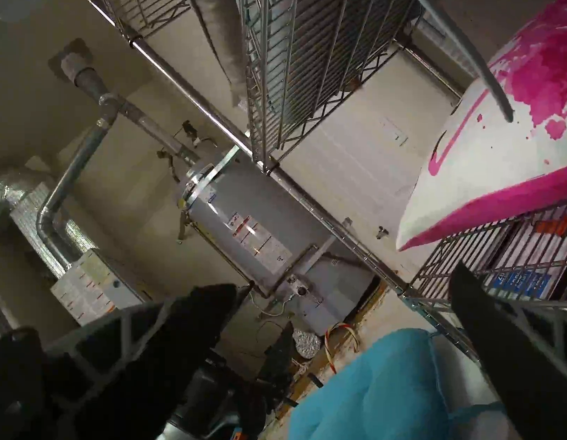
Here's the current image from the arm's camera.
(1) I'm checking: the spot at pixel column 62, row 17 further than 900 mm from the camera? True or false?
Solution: true
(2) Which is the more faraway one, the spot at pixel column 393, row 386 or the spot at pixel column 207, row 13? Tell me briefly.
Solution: That would be the spot at pixel column 393, row 386.
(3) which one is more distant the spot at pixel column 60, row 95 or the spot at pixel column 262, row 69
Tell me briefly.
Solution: I'd go with the spot at pixel column 60, row 95.
